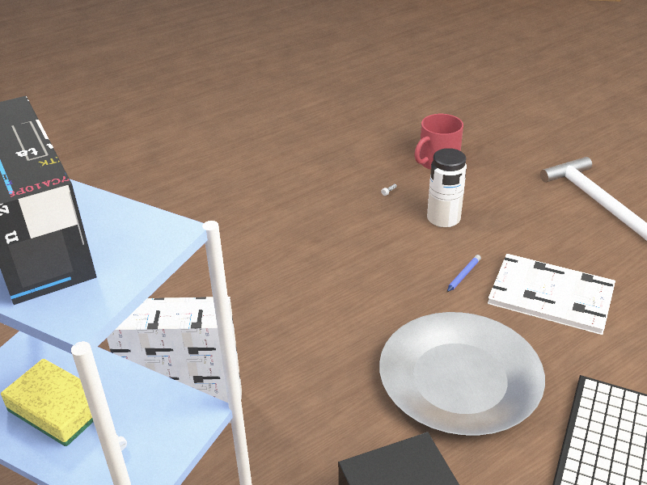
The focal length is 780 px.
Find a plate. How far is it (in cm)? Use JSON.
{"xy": [462, 373], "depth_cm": 117.5}
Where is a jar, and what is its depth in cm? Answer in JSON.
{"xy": [446, 187], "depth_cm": 140.4}
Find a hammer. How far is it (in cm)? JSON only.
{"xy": [594, 191], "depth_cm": 151.3}
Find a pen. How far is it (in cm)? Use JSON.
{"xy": [463, 272], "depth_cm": 134.8}
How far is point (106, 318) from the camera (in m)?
0.583
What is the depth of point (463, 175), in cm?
139.9
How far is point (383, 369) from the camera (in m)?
1.162
